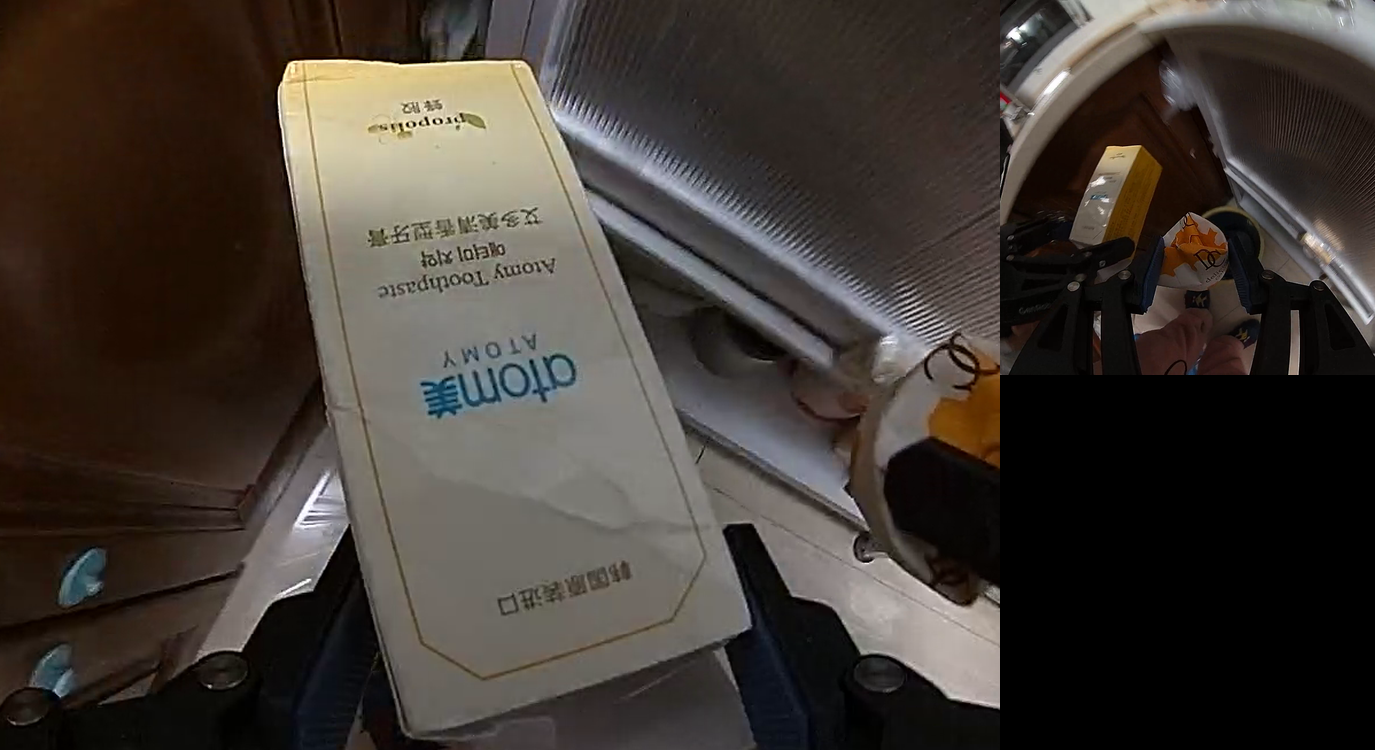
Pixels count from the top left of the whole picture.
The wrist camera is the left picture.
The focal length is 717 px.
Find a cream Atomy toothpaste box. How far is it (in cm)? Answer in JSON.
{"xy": [496, 382], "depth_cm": 9.6}
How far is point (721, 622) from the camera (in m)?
0.087
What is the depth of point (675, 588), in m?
0.088
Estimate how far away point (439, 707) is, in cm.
8.0
